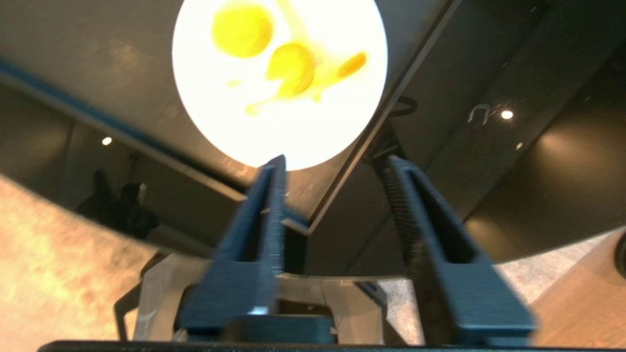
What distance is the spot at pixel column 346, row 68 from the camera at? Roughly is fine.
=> Roughly 8 inches
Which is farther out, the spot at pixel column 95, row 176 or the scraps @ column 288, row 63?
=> The spot at pixel column 95, row 176
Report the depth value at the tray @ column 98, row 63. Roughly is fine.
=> Roughly 9 inches
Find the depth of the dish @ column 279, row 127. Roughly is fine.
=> Roughly 9 inches
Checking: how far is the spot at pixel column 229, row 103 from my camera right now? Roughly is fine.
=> Roughly 8 inches
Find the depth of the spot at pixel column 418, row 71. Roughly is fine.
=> Roughly 8 inches
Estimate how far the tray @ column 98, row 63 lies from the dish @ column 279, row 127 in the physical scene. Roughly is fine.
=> Roughly 6 inches
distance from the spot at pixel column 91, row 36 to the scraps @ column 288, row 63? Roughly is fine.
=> Roughly 6 inches
